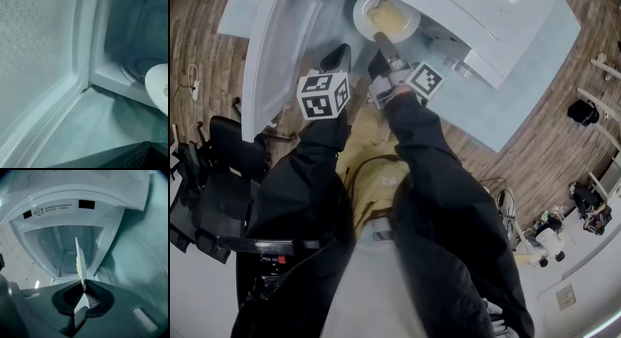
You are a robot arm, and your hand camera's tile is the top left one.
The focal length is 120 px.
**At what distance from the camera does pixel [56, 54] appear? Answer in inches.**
Its depth is about 6.6 inches.

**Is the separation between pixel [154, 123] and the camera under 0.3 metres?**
Yes.

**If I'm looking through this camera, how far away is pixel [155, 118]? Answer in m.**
Maybe 0.197 metres.

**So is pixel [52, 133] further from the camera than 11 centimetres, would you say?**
Yes.

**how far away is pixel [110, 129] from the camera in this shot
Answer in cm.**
The depth is 19.1 centimetres.

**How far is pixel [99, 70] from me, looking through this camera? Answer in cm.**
Close to 24.5 centimetres.

